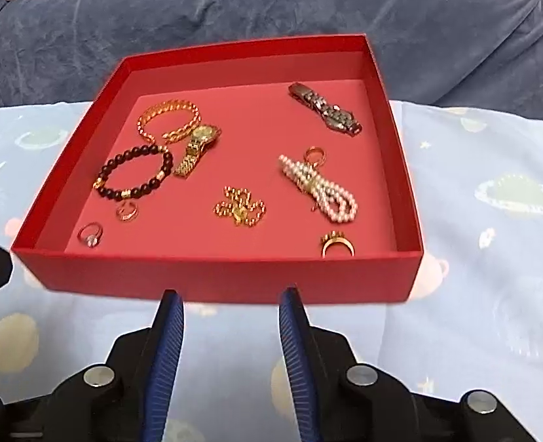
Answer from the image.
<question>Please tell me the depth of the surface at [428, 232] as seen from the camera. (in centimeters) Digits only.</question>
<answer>25.0</answer>
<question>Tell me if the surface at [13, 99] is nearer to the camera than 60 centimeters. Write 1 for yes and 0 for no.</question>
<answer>0</answer>
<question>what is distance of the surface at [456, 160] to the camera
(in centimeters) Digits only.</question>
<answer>28.2</answer>
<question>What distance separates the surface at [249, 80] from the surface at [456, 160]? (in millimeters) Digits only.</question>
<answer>210</answer>
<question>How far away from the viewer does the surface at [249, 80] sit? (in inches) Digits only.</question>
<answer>14.9</answer>
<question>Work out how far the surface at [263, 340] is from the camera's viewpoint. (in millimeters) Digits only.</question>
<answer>220</answer>
